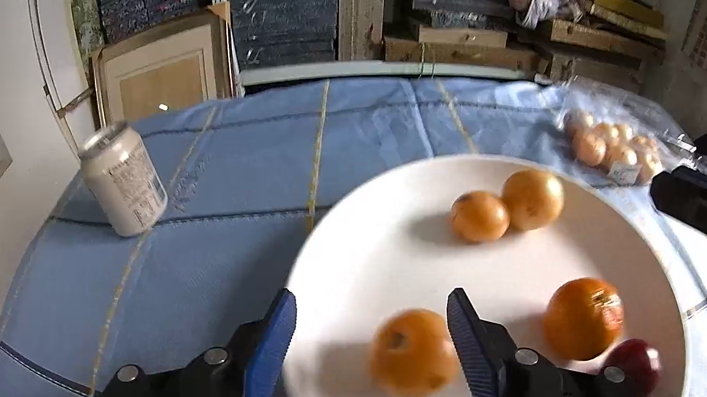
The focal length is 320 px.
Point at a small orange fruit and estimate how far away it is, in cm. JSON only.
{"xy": [478, 216], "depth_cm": 20.2}
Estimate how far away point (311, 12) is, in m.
0.955
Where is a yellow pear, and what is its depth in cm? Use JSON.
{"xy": [533, 192], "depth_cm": 20.3}
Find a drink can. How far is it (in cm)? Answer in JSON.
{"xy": [124, 179], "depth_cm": 19.7}
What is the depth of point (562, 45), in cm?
95.9
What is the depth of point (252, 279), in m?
0.203
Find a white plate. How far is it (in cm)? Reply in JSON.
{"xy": [371, 244], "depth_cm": 20.5}
